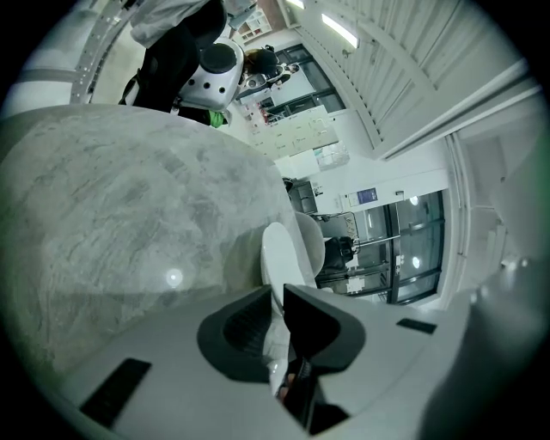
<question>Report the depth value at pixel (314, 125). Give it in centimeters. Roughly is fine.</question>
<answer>222</answer>
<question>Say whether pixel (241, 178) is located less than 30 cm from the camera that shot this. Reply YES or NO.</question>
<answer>YES</answer>
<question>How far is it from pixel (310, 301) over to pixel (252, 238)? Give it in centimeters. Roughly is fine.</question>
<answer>10</answer>
